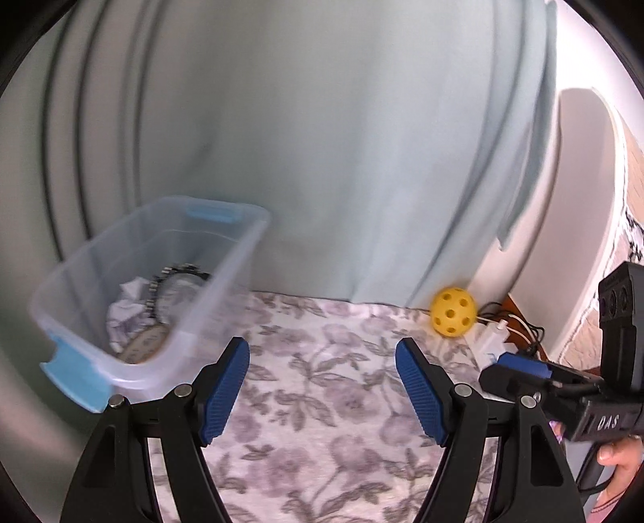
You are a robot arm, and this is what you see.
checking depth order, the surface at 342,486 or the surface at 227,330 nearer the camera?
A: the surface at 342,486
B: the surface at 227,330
A

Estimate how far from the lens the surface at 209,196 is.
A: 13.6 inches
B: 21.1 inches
A

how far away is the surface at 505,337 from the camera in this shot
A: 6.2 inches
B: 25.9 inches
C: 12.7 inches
C

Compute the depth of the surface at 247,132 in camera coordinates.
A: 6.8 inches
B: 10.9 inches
B

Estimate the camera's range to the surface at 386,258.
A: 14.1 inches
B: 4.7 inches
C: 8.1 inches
A

